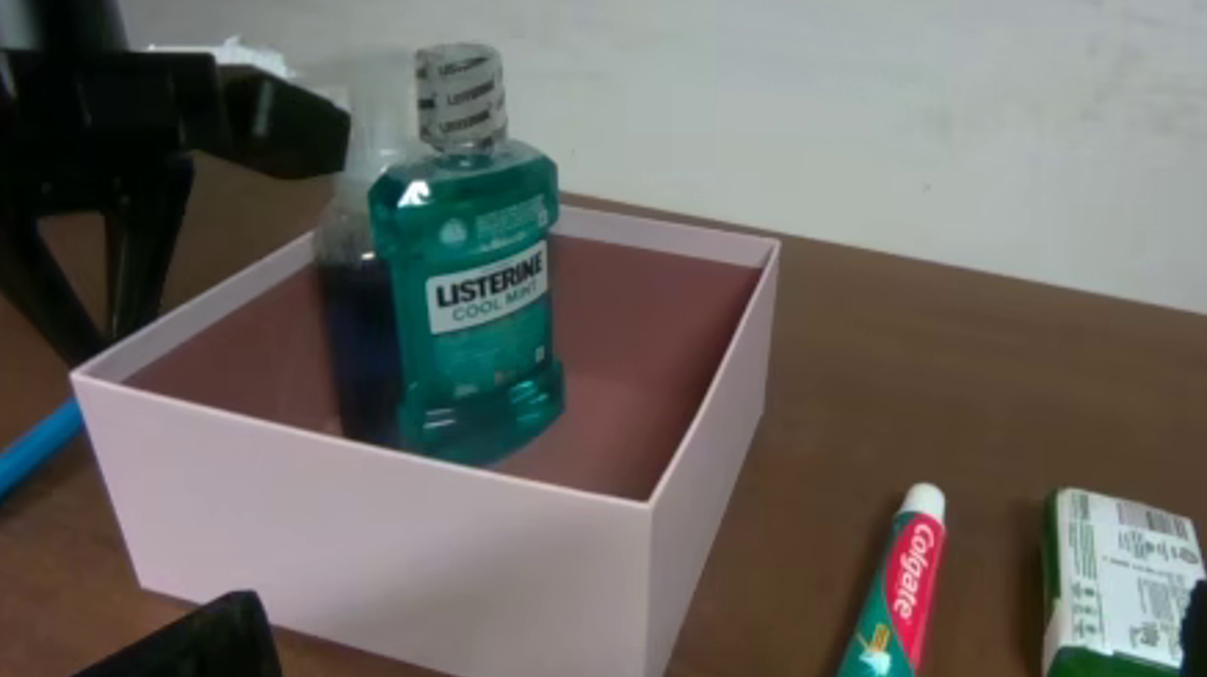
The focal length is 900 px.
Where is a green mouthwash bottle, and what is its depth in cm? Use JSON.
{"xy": [468, 205], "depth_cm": 33.8}
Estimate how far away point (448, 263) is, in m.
0.343
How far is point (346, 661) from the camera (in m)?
0.300
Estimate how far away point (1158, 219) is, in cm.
56.2
